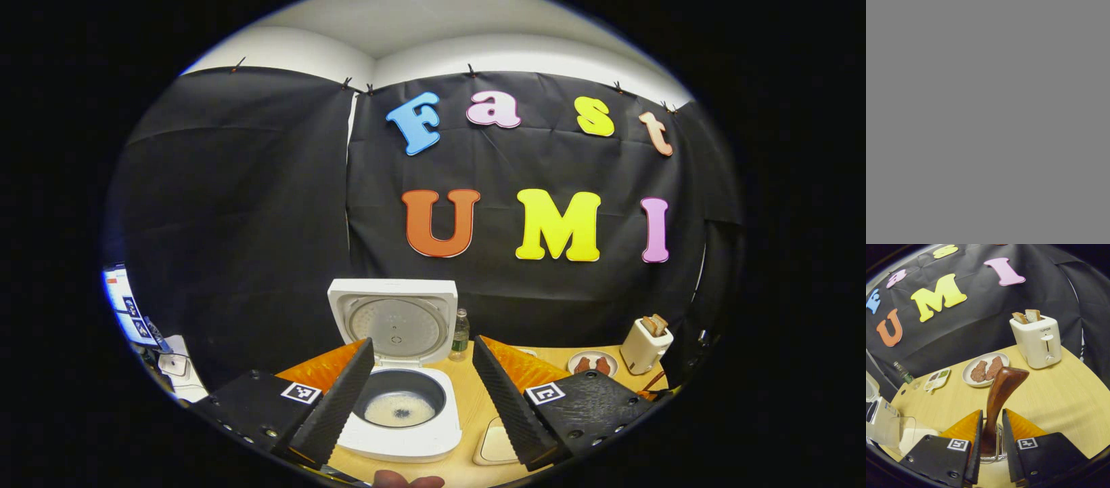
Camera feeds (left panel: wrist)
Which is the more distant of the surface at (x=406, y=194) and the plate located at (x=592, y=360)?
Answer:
The surface at (x=406, y=194).
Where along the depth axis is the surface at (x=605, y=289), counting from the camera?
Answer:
60.7 cm.
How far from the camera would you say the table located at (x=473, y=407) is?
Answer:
38.0 cm.
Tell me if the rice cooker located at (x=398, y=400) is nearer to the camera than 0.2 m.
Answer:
No.
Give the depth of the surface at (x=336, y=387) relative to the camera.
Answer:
7.4 cm.
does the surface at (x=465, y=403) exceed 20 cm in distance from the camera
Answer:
Yes.
